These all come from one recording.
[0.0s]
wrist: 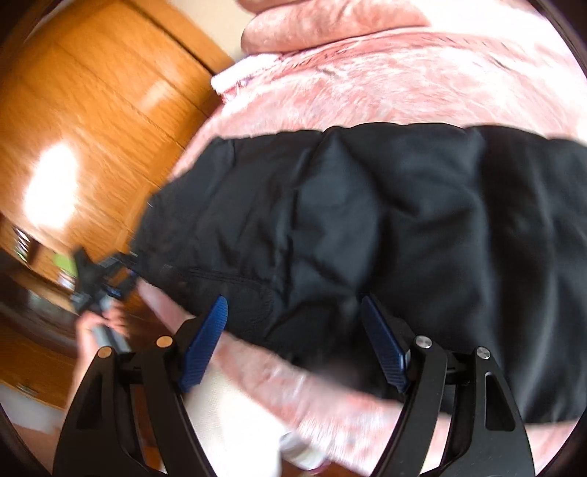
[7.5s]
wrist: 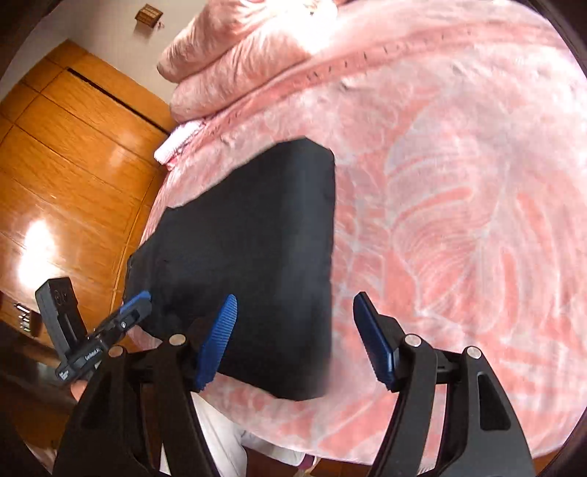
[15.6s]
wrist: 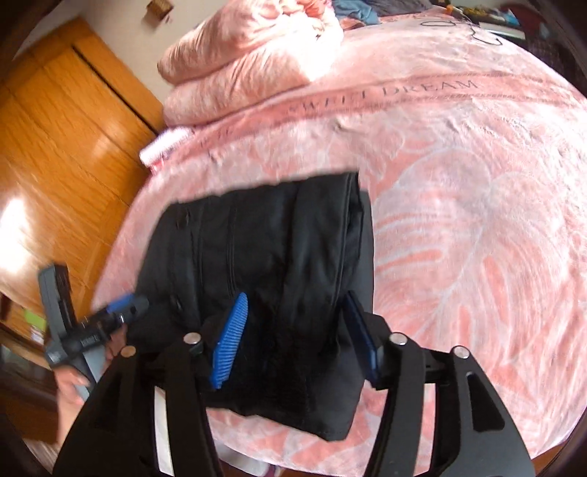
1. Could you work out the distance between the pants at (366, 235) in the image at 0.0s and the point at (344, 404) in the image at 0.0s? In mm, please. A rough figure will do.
distance from the pants at (366, 235) in the image at 0.0s to the point at (344, 404) in the image at 0.0s is roughly 117 mm
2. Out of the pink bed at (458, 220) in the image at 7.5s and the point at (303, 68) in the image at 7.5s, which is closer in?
When the pink bed at (458, 220) in the image at 7.5s and the point at (303, 68) in the image at 7.5s are compared by distance to the camera, the closer is the pink bed at (458, 220) in the image at 7.5s.
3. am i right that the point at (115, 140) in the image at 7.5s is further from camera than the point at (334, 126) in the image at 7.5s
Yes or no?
yes
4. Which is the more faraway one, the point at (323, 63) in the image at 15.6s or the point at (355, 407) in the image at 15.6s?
Comparing the point at (323, 63) in the image at 15.6s with the point at (355, 407) in the image at 15.6s, the object at greater depth is the point at (323, 63) in the image at 15.6s.
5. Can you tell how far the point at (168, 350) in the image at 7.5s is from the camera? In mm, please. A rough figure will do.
Relative to the camera, the point at (168, 350) in the image at 7.5s sits at a depth of 66 mm.
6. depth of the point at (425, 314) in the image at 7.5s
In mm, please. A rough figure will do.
The camera is separated from the point at (425, 314) in the image at 7.5s by 131 mm.
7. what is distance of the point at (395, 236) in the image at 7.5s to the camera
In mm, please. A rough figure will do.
The camera sees the point at (395, 236) in the image at 7.5s at a depth of 168 mm.
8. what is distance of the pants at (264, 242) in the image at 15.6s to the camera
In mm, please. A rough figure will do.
The distance from the camera to the pants at (264, 242) in the image at 15.6s comes out to 161 mm.
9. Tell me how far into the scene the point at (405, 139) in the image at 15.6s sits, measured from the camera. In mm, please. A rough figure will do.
The estimated depth of the point at (405, 139) in the image at 15.6s from the camera is 258 mm.
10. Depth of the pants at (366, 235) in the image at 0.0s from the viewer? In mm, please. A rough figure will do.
Judging by eye, the pants at (366, 235) in the image at 0.0s is 142 mm from the camera.
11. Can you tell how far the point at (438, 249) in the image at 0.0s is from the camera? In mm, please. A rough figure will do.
The photo places the point at (438, 249) in the image at 0.0s at a depth of 112 mm.
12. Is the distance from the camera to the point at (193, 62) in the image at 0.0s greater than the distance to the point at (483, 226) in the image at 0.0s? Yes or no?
yes
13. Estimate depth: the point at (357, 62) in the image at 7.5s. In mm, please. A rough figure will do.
The distance between the lens and the point at (357, 62) in the image at 7.5s is 307 mm.
